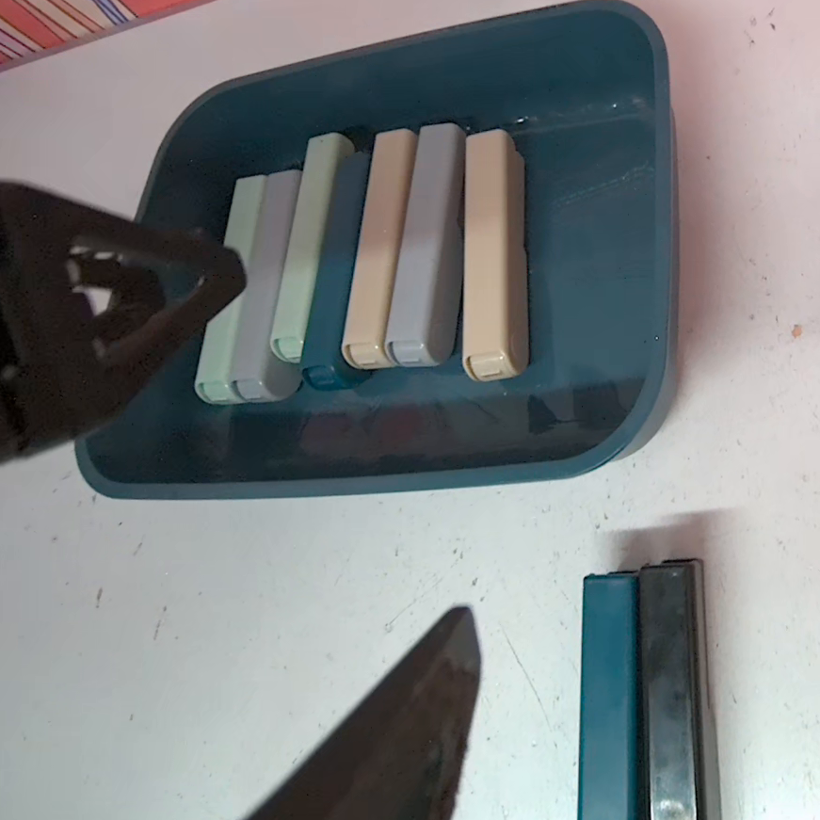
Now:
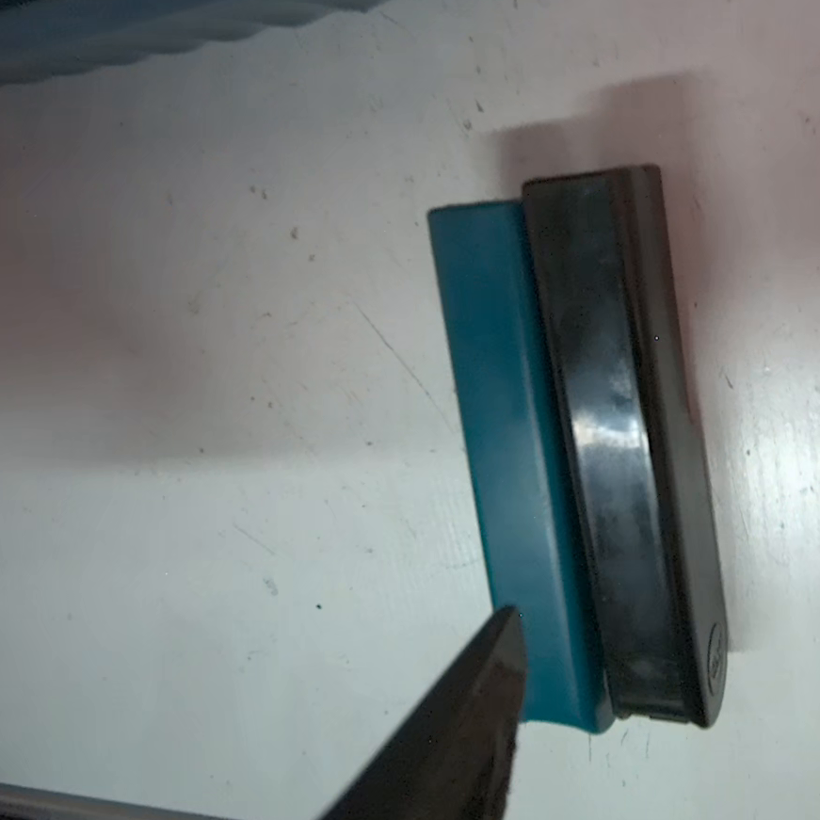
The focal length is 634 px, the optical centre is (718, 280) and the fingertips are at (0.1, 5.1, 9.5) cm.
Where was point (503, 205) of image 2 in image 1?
[626, 576]
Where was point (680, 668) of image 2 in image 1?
out of view
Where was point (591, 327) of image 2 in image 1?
[667, 650]
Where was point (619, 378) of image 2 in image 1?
[679, 683]
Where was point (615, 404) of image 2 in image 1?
[676, 701]
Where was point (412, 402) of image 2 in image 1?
[527, 705]
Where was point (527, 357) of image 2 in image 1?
[628, 670]
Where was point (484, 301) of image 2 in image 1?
[607, 632]
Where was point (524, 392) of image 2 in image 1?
[623, 692]
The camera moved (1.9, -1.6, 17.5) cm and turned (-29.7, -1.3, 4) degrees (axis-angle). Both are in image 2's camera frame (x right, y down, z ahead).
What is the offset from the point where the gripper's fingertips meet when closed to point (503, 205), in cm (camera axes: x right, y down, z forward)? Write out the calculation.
Match in image 1: (626, 576)
Lens distortion: small
Corrected for the turn = (626, 576) rotated by (29.7, 1.3, -4) degrees = (657, 233)
Shift in x = 657 - 503 = 154 px
Pixels from centre = 657 - 718 = -61 px
Depth = (focal length × move right - pixels from centre × move ahead) / shift = (634 × 1.9 - (-61) × 17.5) / 154 = (1204.6 - (-1067.5)) / 154 = 2272.1 / 154 = 14.8 cm
Right of the camera = (x - centre x) × depth / focal length = (503 - 718) × 14.8 / 634 = -5.0 cm
Down from the camera = (y - centre y) × depth / focal length = (205 - 280) × 14.8 / 634 = -1.8 cm
From the fingertips = (right, down, depth) - fingertips = (-5.0, -1.8, 14.8) - (0.1, 5.1, 9.5) = (-5.1, -6.9, 5.3) cm
Between the fingers? no
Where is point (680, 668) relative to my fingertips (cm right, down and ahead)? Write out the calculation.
Match in image 1: out of view, so can't triangulate
Estimated depth ≈ 16.3 cm
Right of the camera ≈ -1.0 cm
Down from the camera ≈ 9.3 cm
From the fingertips = (right, down, depth) - fingertips = (-1.0, 9.3, 16.3) - (0.1, 5.1, 9.5) = (-1.1, 4.2, 6.8) cm
Between the fingers? no
